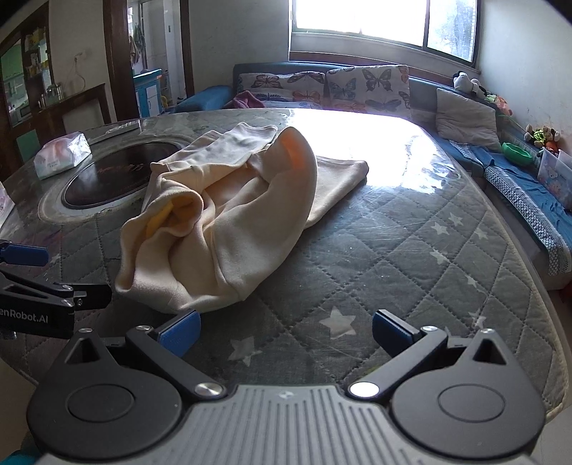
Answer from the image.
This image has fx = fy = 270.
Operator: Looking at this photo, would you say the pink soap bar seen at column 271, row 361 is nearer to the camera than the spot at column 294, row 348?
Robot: not in this picture
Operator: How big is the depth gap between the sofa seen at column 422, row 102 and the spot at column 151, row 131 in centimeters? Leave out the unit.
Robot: 108.8
